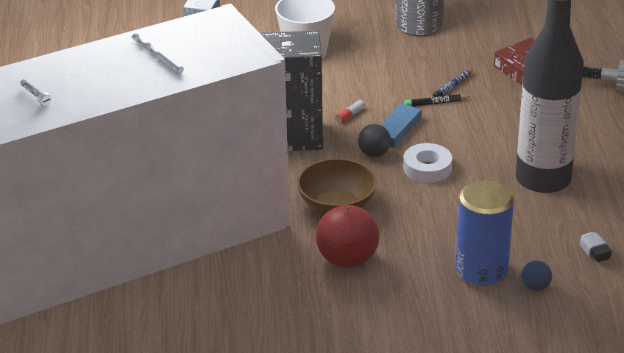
* **farther from viewpoint point [483, 279] vs the pencil near [435, 100]:** pencil near [435, 100]
* **point-to-point distance the plug near [595, 246]–the ball near [374, 140] (feet):** 1
* **the bowl near [336, 184] depth (from camera) (feet):** 7
* **viewer distance to the plug near [595, 246] (feet):** 7
* **camera-nearest of point [20, 39] and point [547, 184]:** point [547, 184]
